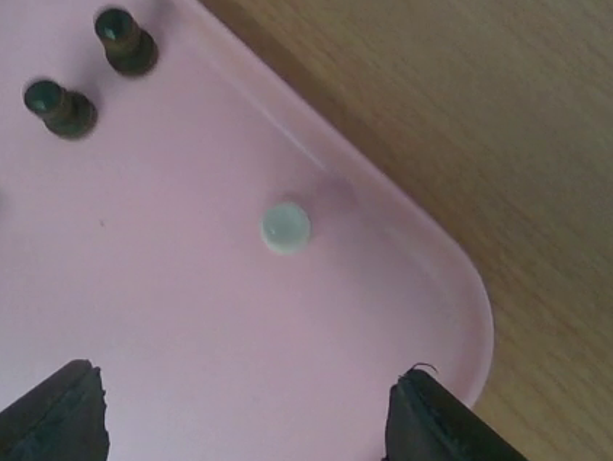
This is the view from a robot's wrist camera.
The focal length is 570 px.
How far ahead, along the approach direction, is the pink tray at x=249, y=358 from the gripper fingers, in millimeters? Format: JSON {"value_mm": 62}
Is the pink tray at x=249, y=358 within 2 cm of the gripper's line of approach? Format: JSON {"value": false}
